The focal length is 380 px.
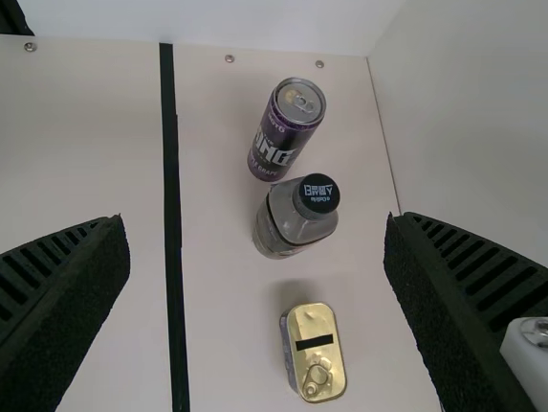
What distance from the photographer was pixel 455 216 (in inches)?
17.25

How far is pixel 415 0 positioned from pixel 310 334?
43.7cm

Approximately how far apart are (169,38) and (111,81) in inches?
4.00

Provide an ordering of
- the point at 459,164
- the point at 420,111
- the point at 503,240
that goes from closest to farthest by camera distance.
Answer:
the point at 503,240 → the point at 459,164 → the point at 420,111

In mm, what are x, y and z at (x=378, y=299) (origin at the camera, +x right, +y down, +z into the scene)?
(135, 121, 486)

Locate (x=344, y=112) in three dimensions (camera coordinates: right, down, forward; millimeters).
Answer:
(107, -141, 562)

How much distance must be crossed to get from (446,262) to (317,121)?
305 millimetres

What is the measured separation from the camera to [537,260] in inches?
13.39

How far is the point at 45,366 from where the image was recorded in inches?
2.86

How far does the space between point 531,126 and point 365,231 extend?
23.3 cm

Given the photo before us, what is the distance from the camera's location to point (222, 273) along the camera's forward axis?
0.45m

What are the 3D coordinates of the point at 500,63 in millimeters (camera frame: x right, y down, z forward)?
(227, -142, 365)

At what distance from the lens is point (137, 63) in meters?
0.51

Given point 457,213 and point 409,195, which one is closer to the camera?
point 457,213

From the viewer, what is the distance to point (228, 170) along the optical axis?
0.49 m

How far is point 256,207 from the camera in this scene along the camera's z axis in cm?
48.6

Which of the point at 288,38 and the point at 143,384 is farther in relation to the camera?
the point at 288,38

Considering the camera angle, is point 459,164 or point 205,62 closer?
point 459,164

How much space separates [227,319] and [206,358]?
0.155ft

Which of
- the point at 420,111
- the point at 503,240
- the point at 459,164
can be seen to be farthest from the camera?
the point at 420,111

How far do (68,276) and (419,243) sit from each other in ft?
0.26

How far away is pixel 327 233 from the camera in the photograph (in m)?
0.37

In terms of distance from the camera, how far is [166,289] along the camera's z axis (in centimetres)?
43.2
